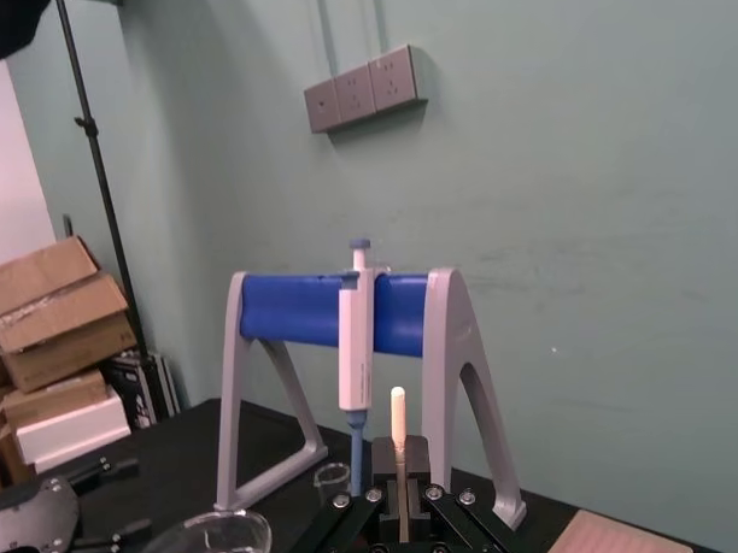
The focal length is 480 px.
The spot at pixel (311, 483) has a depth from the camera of 23.5 inches.
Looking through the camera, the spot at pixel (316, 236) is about 42.2 inches away.
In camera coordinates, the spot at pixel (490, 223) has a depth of 30.8 inches.
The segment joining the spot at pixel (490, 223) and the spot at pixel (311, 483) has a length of 18.9 inches.
